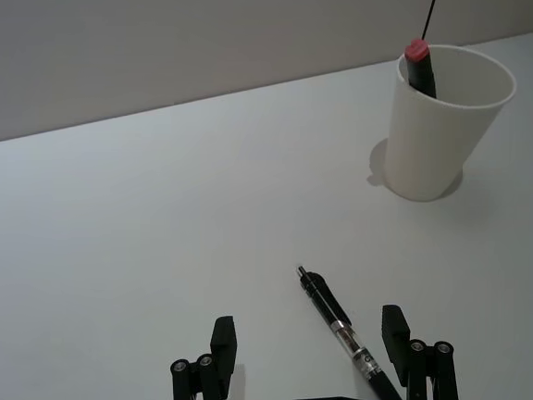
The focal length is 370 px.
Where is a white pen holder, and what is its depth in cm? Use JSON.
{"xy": [446, 126], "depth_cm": 26.2}
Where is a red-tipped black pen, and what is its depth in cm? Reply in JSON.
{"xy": [423, 67], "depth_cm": 24.1}
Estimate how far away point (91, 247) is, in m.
0.30
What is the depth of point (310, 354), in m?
0.25
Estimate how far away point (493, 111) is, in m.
0.26
